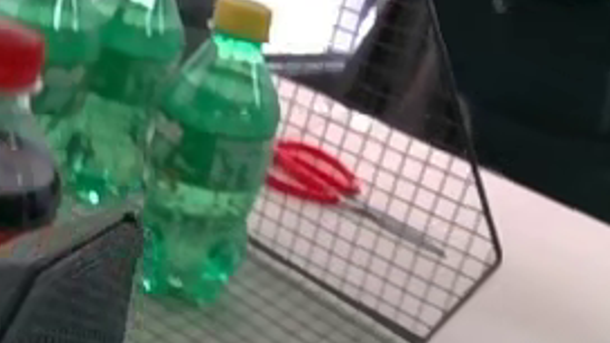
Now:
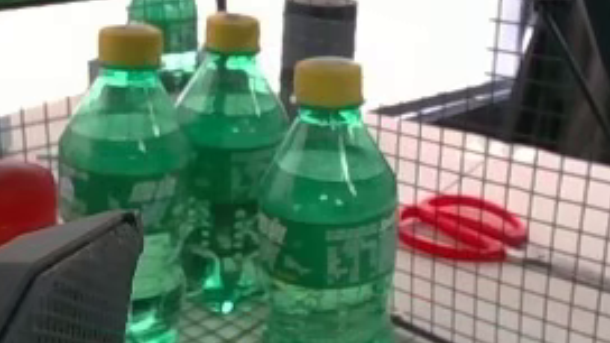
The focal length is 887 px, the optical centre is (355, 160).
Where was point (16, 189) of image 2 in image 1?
[10, 44]
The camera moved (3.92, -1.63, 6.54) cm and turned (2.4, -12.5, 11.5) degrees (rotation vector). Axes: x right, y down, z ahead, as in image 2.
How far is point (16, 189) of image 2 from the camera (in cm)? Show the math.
Match in image 1: (10, 44)
Lens distortion: small
Corrected for the turn = (10, 44) rotated by (-2.4, 12.5, -11.5) degrees = (207, 135)
Disparity in x = 207 - 16 = 191 px
Pixels from centre = 207 - 355 = -148 px
Depth = (focal length · move right - pixels from centre · move ahead) / disparity = (887 · 3.92 - (-148) · 6.54) / 191 = (3477.04 - (-967.92)) / 191 = 4444.96 / 191 = 23.3 cm
